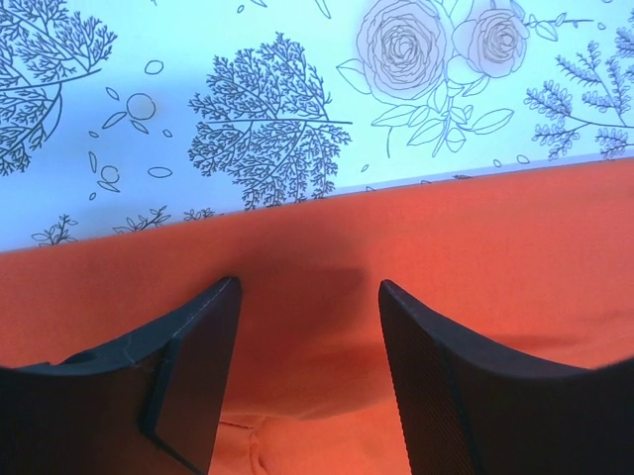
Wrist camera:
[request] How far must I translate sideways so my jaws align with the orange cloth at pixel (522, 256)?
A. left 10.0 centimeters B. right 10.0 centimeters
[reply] B
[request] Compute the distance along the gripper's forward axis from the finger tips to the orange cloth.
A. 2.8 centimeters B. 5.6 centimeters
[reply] A
